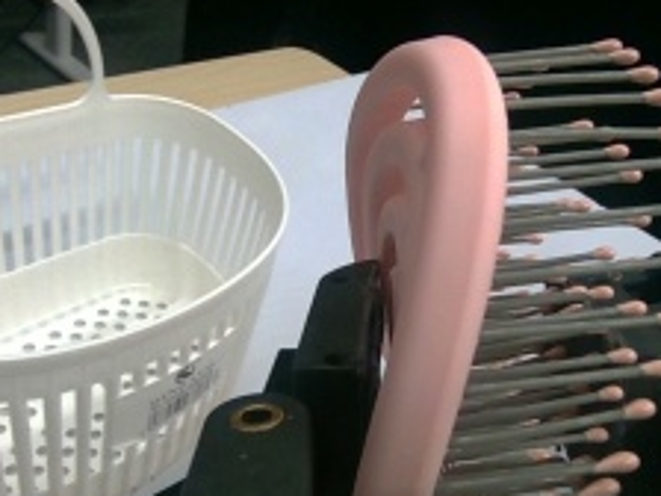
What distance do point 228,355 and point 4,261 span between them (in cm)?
10.5

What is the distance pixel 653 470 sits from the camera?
0.07 metres

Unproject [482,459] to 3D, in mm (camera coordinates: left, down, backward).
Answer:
(-19, 27, -78)

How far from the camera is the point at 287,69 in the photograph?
63.1cm

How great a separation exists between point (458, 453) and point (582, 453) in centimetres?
1.6

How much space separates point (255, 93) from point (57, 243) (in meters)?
0.32

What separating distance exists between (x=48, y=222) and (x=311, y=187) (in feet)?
0.65

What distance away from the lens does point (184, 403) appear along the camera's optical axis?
0.752ft

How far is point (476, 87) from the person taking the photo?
0.07m

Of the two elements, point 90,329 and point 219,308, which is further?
point 90,329

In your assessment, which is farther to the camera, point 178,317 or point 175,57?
point 175,57

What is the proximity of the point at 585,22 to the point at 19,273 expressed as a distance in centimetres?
117.9

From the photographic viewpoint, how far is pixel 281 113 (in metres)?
0.52

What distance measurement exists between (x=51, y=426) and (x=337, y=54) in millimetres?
1486

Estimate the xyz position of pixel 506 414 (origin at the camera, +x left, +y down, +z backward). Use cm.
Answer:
(-2.2, 2.1, -7.8)

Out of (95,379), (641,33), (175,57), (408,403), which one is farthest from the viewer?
(175,57)

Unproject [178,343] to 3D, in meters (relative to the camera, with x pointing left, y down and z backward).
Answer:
(0.045, 0.029, -0.200)

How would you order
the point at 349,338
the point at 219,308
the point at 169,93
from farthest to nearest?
the point at 169,93 > the point at 219,308 > the point at 349,338

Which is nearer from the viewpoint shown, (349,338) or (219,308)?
(349,338)

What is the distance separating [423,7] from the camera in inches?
54.85

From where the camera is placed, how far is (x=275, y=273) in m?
0.37

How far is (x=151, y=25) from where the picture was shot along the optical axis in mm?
2143

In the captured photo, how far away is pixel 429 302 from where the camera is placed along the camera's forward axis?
6.3 cm
